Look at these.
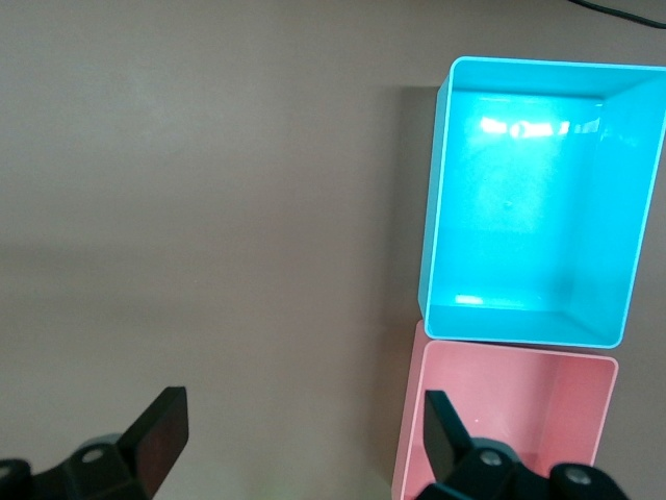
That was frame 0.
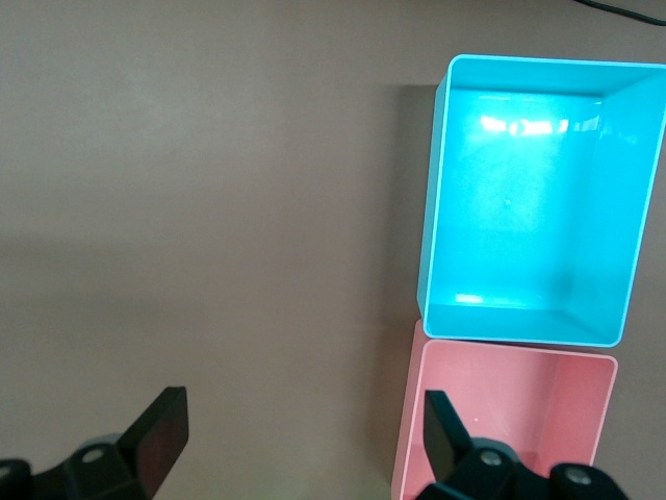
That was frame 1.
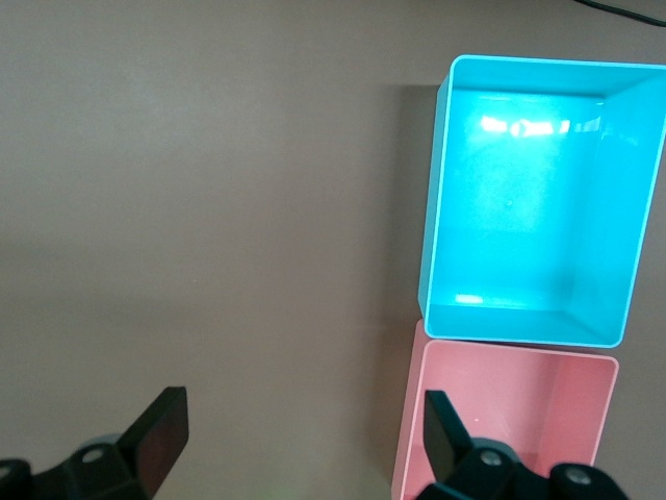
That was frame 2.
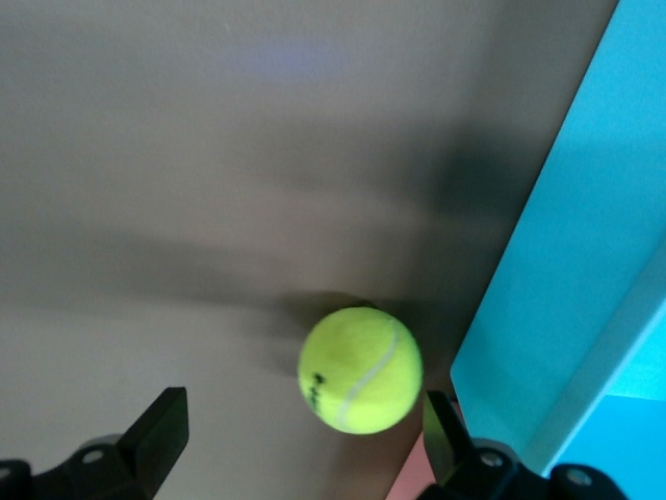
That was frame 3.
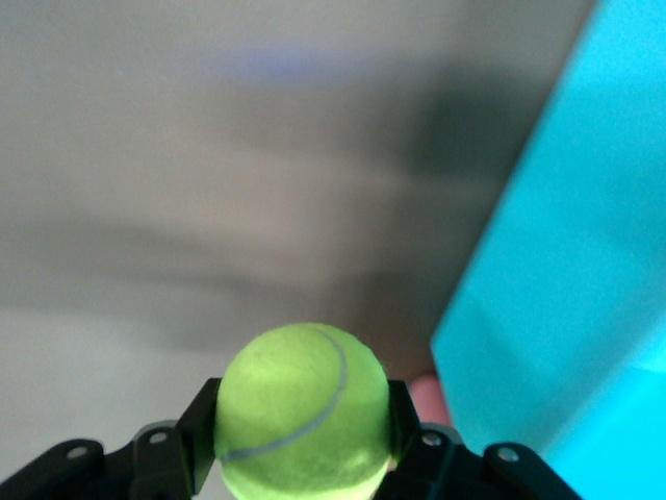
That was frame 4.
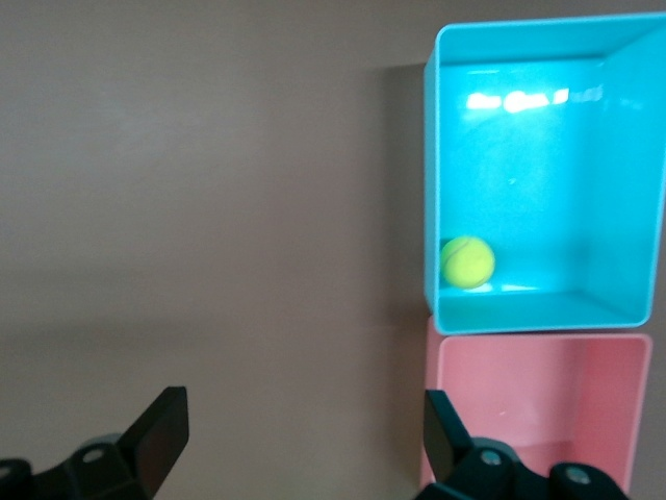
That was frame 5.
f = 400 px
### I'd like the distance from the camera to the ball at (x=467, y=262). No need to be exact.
About 48 centimeters.

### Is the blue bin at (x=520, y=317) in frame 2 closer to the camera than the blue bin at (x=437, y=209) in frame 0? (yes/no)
No.

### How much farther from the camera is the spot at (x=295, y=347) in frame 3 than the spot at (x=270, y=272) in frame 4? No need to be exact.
4 centimeters.

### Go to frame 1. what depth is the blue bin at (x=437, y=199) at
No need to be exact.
About 46 centimeters.

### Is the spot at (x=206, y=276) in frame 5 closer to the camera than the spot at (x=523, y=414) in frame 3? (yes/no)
No.

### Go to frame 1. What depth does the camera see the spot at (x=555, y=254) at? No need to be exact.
About 56 centimeters.

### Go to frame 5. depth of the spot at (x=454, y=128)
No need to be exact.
About 50 centimeters.

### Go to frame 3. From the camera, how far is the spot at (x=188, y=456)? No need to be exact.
About 28 centimeters.

